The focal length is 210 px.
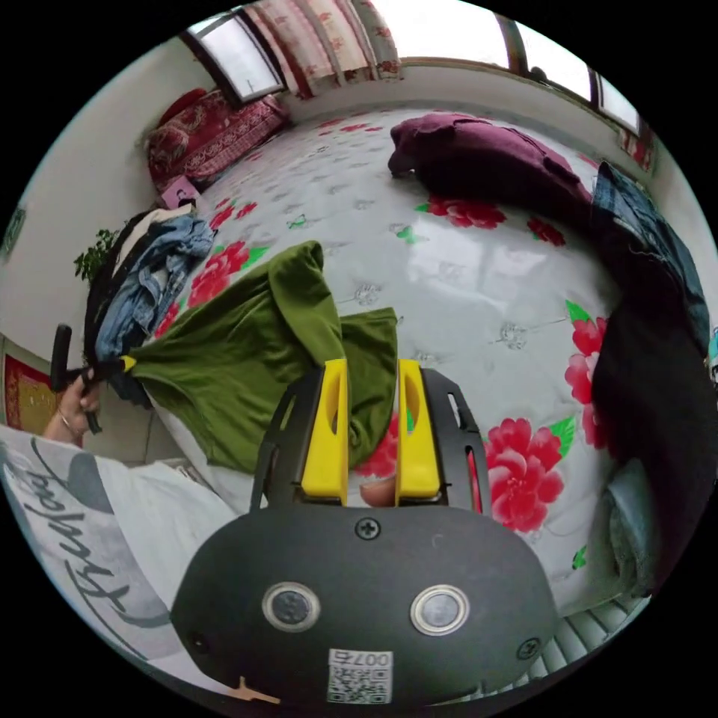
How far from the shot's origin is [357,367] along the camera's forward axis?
9.34 inches

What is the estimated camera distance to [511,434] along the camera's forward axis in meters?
0.177

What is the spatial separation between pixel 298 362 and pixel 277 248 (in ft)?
0.829

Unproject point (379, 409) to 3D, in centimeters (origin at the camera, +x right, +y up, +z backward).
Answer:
(2.4, -4.4, -21.5)

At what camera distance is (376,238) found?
0.960 feet

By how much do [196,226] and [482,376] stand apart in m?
0.785

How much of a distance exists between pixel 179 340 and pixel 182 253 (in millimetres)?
329

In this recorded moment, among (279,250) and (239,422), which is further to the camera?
(279,250)

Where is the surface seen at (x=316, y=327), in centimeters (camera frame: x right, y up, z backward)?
(-4.7, 4.6, -24.0)

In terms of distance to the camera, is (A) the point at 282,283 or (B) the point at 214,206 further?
(B) the point at 214,206

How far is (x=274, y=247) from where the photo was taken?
35.1cm

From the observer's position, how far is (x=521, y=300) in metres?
0.211

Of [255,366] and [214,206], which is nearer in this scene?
[255,366]

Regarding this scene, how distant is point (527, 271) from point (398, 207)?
24.0 cm

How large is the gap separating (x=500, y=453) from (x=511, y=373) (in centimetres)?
8.6

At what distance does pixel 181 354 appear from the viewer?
11.58 inches

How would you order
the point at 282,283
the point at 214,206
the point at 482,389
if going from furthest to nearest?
the point at 214,206 → the point at 282,283 → the point at 482,389

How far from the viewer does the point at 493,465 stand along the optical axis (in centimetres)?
17.3

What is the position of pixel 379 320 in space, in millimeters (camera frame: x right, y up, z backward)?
(27, 54, -243)

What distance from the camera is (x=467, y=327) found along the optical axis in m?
0.220

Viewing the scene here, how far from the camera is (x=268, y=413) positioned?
24.7 cm

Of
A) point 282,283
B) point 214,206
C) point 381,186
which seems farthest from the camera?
point 214,206

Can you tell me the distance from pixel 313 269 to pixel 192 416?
29.7cm
